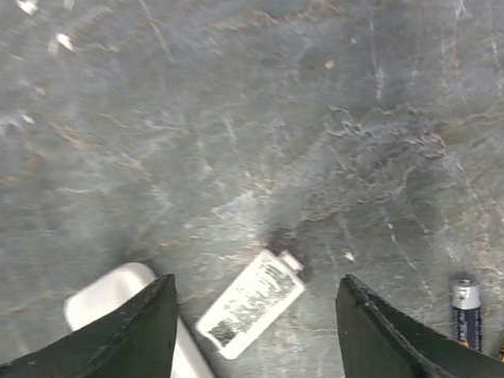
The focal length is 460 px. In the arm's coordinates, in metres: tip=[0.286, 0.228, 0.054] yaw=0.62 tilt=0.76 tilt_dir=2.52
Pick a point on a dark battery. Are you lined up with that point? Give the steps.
Dark battery: at (466, 291)
Going straight down, the gripper lands at: (290, 253)
Gap right in the picture ≈ 0.069 m
Gap up in the picture ≈ -0.009 m
Picture right, in the arm's axes = (cos(yaw), sin(yaw)) = (cos(0.62), sin(0.62)) = (0.814, 0.581)
Picture up, in the arm's axes = (-sin(yaw), cos(yaw)) = (-0.581, 0.814)
Move = gap right · picture right + gap up · picture up = 0.069 · (0.814, 0.581) + (-0.009) · (-0.581, 0.814) = (0.061, 0.033) m
New position = tip + move = (0.286, 0.228) + (0.061, 0.033) = (0.347, 0.261) m
Distance to move = √(0.061² + 0.033²) = 0.069 m
Lined up (within 0.02 m)? 0.069 ≥ 0.02, so no
